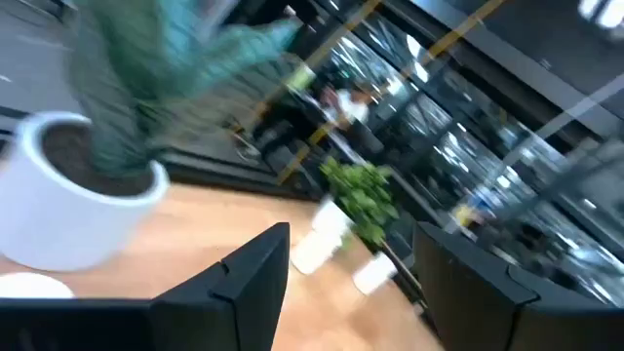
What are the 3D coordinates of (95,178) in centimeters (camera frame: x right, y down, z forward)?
(-15.5, 0.0, 22.0)

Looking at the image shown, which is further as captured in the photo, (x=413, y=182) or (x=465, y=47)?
(x=465, y=47)

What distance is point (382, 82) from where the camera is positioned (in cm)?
292.8

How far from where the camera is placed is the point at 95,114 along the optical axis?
0.194 meters

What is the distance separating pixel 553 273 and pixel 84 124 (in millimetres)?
620

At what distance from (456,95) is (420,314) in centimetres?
262.5

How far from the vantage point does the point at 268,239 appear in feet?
0.292

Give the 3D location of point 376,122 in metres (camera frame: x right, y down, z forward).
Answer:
(0.560, -0.514, 2.854)

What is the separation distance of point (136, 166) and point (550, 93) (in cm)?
335.8

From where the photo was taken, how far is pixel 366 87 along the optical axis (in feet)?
9.692

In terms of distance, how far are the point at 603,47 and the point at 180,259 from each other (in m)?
3.118

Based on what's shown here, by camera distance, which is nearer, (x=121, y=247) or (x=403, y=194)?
(x=121, y=247)

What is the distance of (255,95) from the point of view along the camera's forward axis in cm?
18.5

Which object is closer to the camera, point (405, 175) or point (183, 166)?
point (183, 166)

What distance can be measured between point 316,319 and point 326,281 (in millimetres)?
97

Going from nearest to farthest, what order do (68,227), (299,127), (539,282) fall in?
(539,282), (68,227), (299,127)

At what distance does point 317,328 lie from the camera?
40.1 cm

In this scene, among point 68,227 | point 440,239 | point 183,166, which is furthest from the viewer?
point 183,166

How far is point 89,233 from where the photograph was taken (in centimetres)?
22.0

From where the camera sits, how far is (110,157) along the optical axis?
0.216 metres

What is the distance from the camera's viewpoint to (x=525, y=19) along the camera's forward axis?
2514 mm

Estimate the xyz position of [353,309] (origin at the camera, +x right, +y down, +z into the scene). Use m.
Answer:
(0.062, 0.209, 0.505)

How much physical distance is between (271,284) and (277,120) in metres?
2.761
